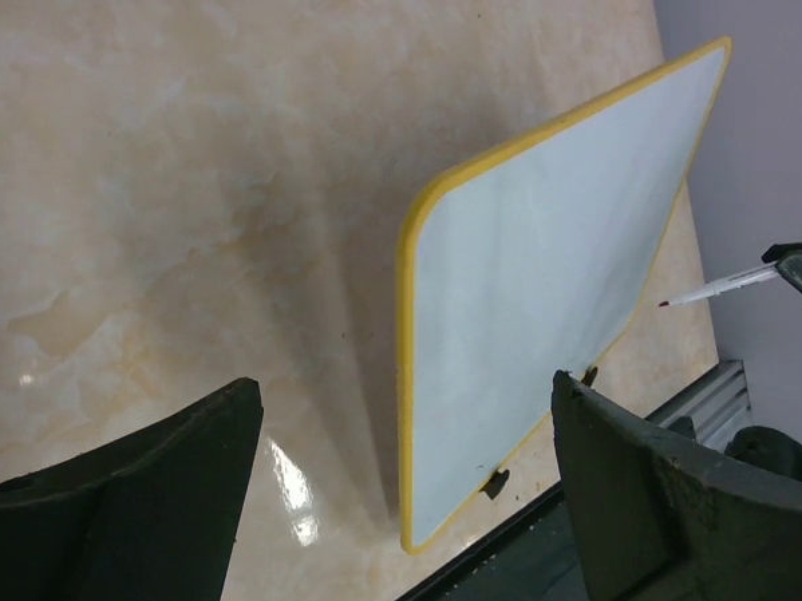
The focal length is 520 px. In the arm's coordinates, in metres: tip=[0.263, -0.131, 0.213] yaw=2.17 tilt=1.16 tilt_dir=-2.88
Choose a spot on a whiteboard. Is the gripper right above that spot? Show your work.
Whiteboard: at (528, 244)
Going straight down, the gripper lands at: (203, 400)
Gap right in the image ~ 0.115 m
Gap up in the image ~ 0.079 m
Image right, in the arm's axes = (cos(yaw), sin(yaw)) = (cos(2.17), sin(2.17)) = (-0.564, 0.826)
Image up, in the arm's axes = (-sin(yaw), cos(yaw)) = (-0.826, -0.564)
Move = gap right * image right + gap up * image up = 0.115 * (-0.564, 0.826) + 0.079 * (-0.826, -0.564) = (-0.130, 0.050) m
Target = tip + move = (0.263, -0.131) + (-0.130, 0.050) = (0.133, -0.081) m
Distance to move = sqrt((-0.130)**2 + 0.050**2) = 0.139 m
Lined up (within 0.02 m)? 0.139 >= 0.02, so no
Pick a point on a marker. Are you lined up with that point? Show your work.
Marker: at (762, 273)
Going straight down, the gripper lands at: (203, 400)
Gap right in the image ~ 0.306 m
Gap up in the image ~ 0.085 m
Image right, in the arm's axes = (cos(yaw), sin(yaw)) = (cos(2.17), sin(2.17)) = (-0.564, 0.826)
Image up, in the arm's axes = (-sin(yaw), cos(yaw)) = (-0.826, -0.564)
Move = gap right * image right + gap up * image up = 0.306 * (-0.564, 0.826) + 0.085 * (-0.826, -0.564) = (-0.243, 0.205) m
Target = tip + move = (0.263, -0.131) + (-0.243, 0.205) = (0.020, 0.074) m
Distance to move = sqrt((-0.243)**2 + 0.205**2) = 0.318 m
Lined up (within 0.02 m)? 0.318 >= 0.02, so no
